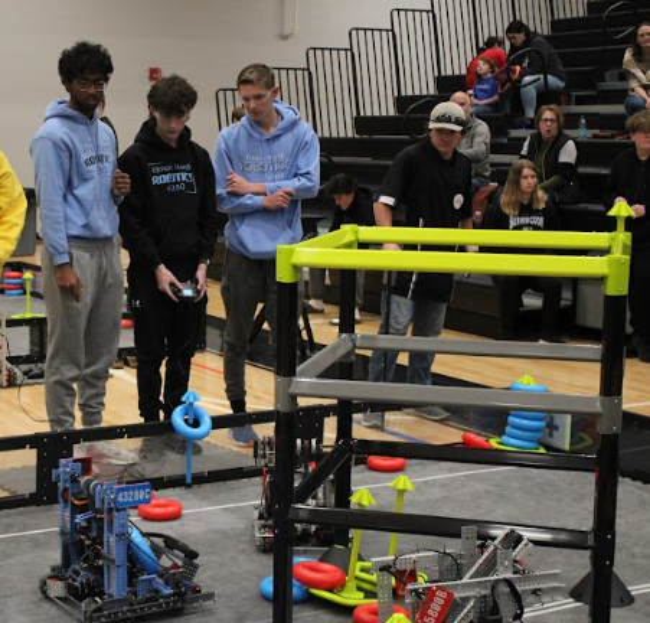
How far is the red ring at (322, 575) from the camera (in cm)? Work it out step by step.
Edge pixels: (293, 571), (345, 579)
Physical size ~ 15.8 cm
Size in the image = sqrt((345 - 293)**2 + (579 - 571)**2) = 53 px
Focal length ~ 1250 px
Depth = focal length * physical size / size in the image = 1250 * 15.8 / 53 = 372.6 cm
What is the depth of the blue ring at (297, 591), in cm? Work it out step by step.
Edge pixels: (259, 587), (309, 592)
Physical size ~ 14.9 cm
Size in the image = sqrt((309 - 259)**2 + (592 - 587)**2) = 50 px
Depth = focal length * physical size / size in the image = 1250 * 14.9 / 50 = 372.5 cm
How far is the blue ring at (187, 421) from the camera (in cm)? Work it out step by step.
Edge pixels: (171, 423), (212, 423)
Physical size ~ 15.5 cm
Size in the image = 212 - 171 = 41 px
Depth = focal length * physical size / size in the image = 1250 * 15.5 / 41 = 472.6 cm
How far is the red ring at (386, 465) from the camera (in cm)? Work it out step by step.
Edge pixels: (366, 463), (405, 466)
Physical size ~ 16.3 cm
Size in the image = sqrt((405 - 366)**2 + (466 - 463)**2) = 39 px
Depth = focal length * physical size / size in the image = 1250 * 16.3 / 39 = 522.4 cm
